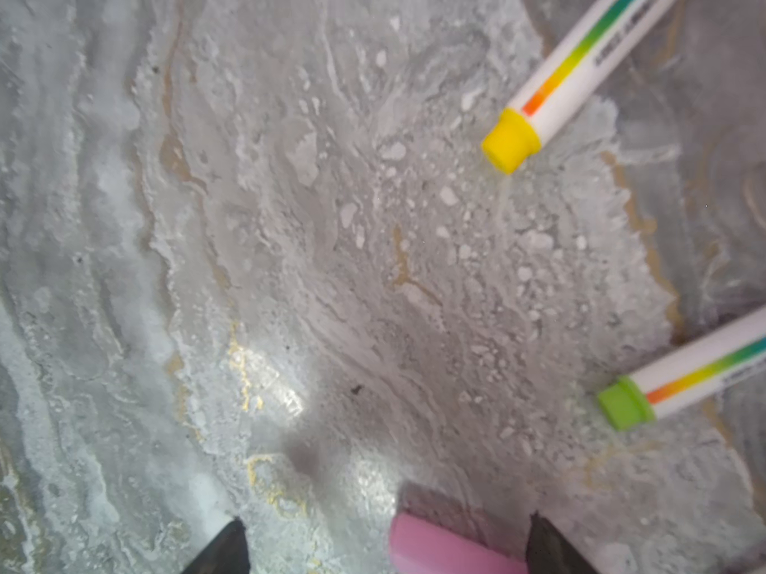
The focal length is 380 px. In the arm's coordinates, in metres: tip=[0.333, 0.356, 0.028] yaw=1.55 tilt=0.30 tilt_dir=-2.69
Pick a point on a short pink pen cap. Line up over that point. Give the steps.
Short pink pen cap: at (460, 571)
Spot straight below the gripper: (384, 516)
Error right in the image ≈ 0.019 m
Error up in the image ≈ -0.008 m
Image right, in the arm's axes = (cos(yaw), sin(yaw)) = (cos(1.55), sin(1.55)) = (0.021, 1.000)
Image up, in the arm's axes = (-sin(yaw), cos(yaw)) = (-1.000, 0.021)
Move = error right × image right + error up × image up = 0.019 × (0.021, 1.000) + (-0.008) × (-1.000, 0.021) = (0.008, 0.019) m
Target = tip + move = (0.333, 0.356) + (0.008, 0.019) = (0.341, 0.375) m
Distance to move = √(0.008² + 0.019²) = 0.021 m
Lined up before moving (within 0.02 m)? 0.021 ≥ 0.02, so no
